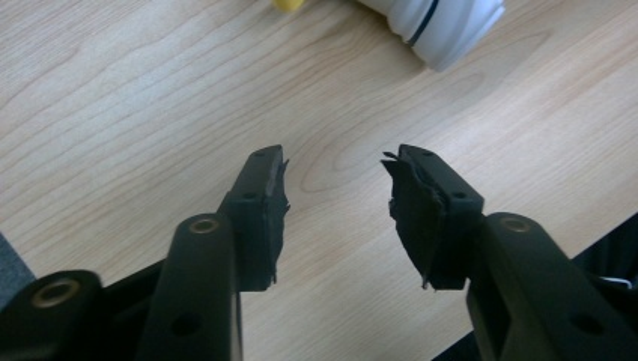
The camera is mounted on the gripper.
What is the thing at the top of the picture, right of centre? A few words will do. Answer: A white, rounded object with a dark stripe
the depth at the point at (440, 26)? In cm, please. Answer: 15.7 centimetres
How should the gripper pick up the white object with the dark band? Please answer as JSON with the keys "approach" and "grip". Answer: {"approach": "move forward towards the top of the view with the jaws open", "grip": "close gently around its sides so it does not roll away"}
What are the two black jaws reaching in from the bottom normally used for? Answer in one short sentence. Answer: They close together to grip and pick up objects.
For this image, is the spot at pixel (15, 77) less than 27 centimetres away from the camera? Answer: yes
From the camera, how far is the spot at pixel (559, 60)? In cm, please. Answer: 19.6 centimetres
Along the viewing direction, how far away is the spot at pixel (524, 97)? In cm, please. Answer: 19.5 centimetres
